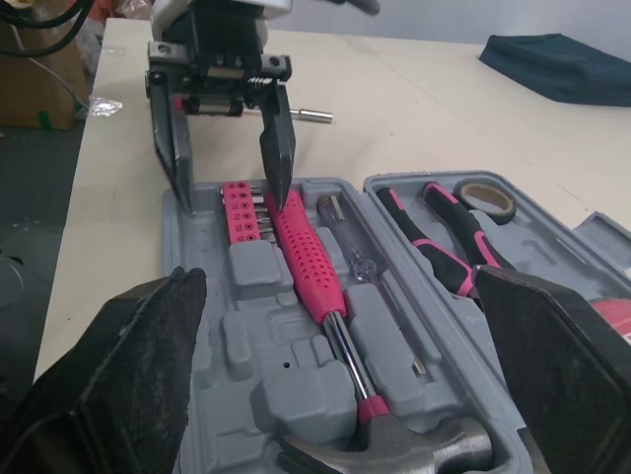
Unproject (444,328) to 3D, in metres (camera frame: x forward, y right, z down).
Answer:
(0.176, 0.058, 0.041)

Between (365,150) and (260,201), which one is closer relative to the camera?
(260,201)

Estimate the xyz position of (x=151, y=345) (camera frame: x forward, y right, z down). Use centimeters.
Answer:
(6.7, -2.9, 1.9)

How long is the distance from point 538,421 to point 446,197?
0.21 m

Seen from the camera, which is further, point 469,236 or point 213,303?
point 469,236

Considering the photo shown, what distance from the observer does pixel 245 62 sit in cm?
20.6

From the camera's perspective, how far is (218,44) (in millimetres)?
196

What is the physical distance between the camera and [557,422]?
0.220 ft

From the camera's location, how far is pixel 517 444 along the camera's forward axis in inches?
5.52

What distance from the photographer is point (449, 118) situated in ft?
1.52

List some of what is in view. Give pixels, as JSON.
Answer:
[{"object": "small metal rod", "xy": [307, 116]}]

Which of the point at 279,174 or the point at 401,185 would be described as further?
the point at 401,185

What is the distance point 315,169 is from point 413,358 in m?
0.19

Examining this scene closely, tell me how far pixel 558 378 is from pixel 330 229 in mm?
182

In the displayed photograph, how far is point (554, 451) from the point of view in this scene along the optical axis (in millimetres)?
68

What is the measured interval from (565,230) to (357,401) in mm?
197

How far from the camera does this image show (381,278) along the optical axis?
20.8cm

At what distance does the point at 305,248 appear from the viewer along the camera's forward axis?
0.21 m
